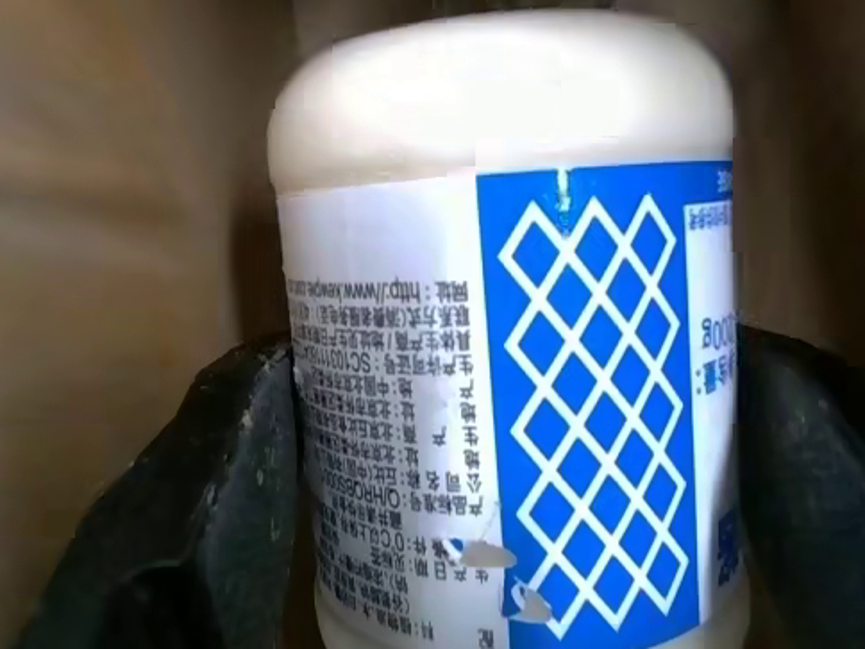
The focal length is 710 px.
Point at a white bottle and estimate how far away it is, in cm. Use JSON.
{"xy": [504, 186], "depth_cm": 7.1}
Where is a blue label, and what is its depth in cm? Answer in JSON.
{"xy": [583, 244], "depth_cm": 7.2}
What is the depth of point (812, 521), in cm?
7.3
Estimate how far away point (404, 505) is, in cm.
7.5
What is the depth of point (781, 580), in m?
0.080
